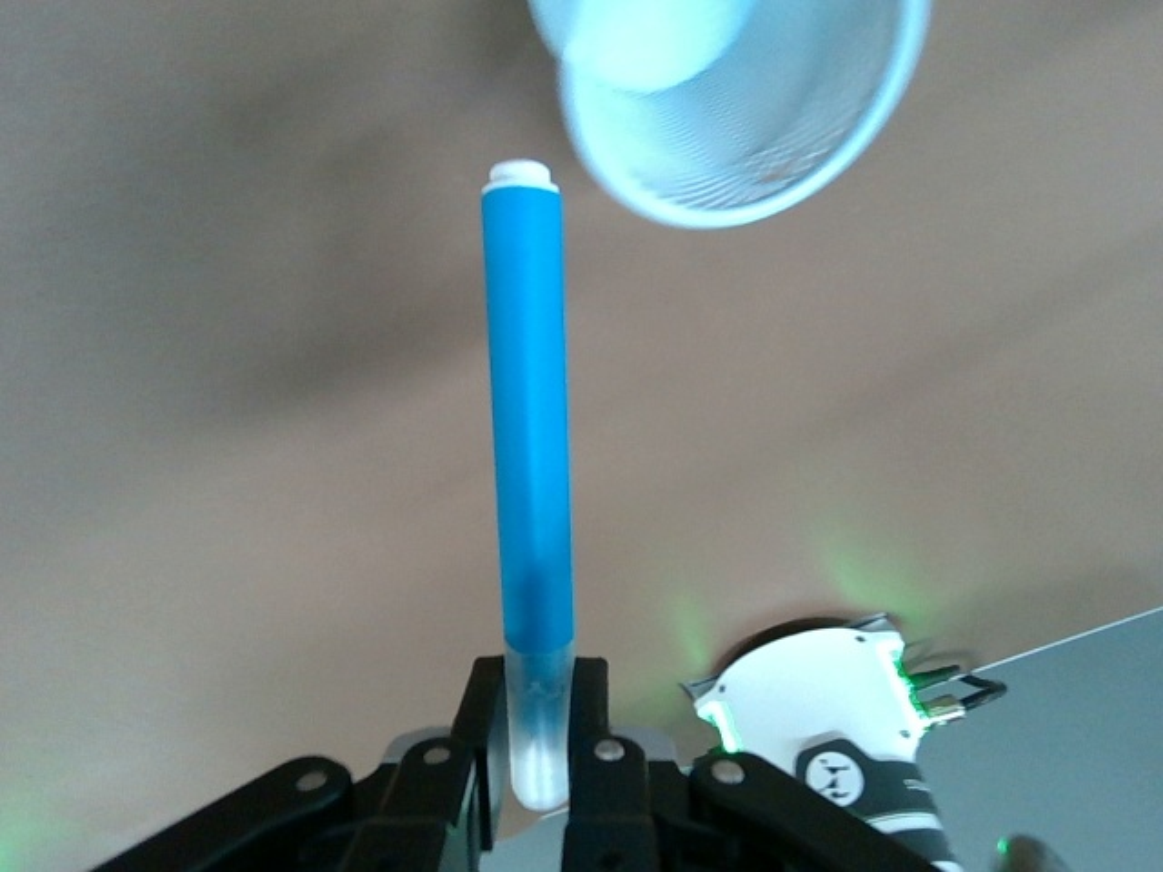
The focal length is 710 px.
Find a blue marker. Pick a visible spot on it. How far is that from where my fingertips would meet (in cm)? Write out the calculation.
Where the fingertips would meet: at (539, 694), depth ≈ 16.4 cm
Blue marker: at (529, 455), depth ≈ 13.2 cm
Ahead = object depth − fingertip depth = 13.2 − 16.4 = -3.2 cm
Right of the fingertips ≈ 0.0 cm
Down from the fingertips ≈ -5.7 cm
Straight-line distance = √(ahead² + right² + down²) = √((-3.2)² + 0.0² + (-5.7)²) = 6.5 cm
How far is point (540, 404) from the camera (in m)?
0.13
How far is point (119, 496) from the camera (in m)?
0.36
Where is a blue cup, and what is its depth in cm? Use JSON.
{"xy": [736, 109], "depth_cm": 23.7}
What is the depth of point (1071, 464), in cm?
49.0
